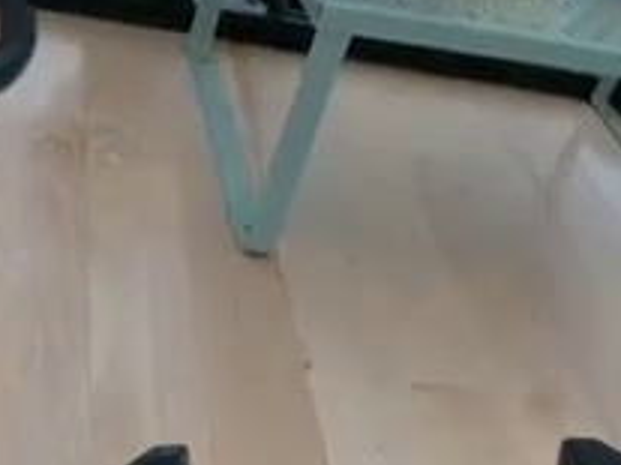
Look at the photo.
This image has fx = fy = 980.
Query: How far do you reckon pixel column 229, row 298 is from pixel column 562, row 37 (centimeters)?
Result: Approximately 18.7 cm.
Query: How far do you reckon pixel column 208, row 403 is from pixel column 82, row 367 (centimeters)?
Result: Approximately 5.3 cm.
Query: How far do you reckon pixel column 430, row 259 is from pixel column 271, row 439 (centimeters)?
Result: Approximately 16.8 cm.
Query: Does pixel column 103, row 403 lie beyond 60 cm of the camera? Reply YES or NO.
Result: NO.
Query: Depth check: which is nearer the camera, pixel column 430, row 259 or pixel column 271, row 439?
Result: Pixel column 271, row 439.
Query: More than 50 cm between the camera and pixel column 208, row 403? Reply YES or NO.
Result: NO.
